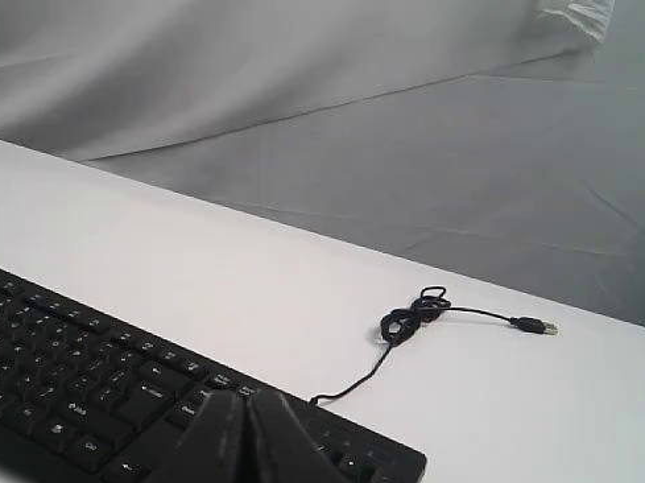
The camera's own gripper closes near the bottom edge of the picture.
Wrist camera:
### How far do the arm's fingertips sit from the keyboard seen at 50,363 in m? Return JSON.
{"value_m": 0.325}

